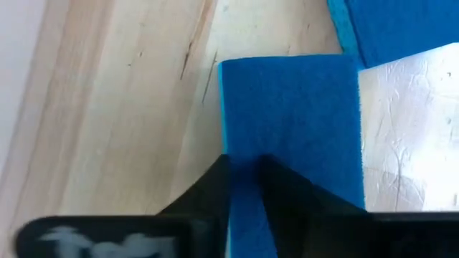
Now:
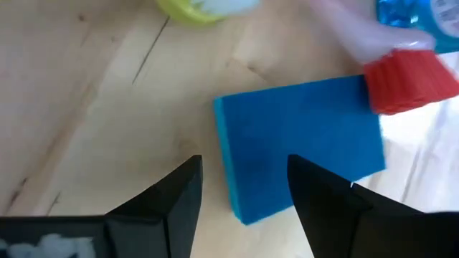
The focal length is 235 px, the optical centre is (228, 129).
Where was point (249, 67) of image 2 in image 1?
out of view
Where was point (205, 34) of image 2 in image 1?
out of view
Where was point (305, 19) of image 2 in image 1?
out of view
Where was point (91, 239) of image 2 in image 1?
on the gripper
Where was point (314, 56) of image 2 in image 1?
out of view
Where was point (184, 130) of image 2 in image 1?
out of view
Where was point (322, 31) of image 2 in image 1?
out of view
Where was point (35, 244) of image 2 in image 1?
on the gripper
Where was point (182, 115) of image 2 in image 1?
out of view
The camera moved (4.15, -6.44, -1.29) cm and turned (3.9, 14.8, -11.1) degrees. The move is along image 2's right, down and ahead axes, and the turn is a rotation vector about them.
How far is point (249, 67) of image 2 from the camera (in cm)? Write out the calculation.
Match in image 1: out of view, so can't triangulate
Depth by eye ≈ 11.9 cm
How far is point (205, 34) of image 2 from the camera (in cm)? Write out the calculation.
Match in image 1: out of view, so can't triangulate
Depth by eye ≈ 10.9 cm
